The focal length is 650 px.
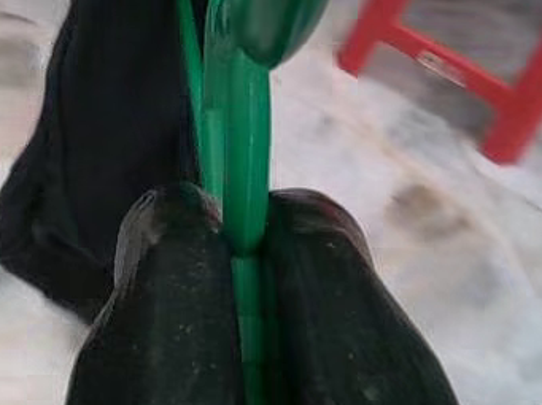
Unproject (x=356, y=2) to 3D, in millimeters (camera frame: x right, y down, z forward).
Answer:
(158, -373, 1206)

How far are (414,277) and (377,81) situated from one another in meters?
0.355

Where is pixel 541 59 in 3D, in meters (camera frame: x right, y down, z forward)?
(0.379, -0.204, 0.952)

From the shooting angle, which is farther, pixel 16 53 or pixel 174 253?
pixel 16 53

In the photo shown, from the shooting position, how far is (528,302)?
97.4cm

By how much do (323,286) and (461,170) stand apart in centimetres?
104.5

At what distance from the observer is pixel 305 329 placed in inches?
2.51

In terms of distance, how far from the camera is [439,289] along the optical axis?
964 millimetres

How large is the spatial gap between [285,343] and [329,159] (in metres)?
0.981

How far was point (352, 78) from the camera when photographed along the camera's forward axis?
1.121 meters

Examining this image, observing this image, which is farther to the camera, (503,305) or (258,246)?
(503,305)

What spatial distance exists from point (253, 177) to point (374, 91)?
3.520ft

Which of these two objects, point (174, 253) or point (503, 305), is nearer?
point (174, 253)

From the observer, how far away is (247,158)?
0.246 ft

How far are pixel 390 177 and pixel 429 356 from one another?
990mm

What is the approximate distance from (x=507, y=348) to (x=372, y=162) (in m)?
0.328

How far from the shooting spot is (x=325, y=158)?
3.406 ft

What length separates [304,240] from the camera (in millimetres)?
73

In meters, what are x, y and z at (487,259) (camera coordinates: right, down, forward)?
(0.315, 0.083, 0.998)

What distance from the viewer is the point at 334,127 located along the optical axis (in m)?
1.068

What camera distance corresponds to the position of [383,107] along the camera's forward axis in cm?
110.4
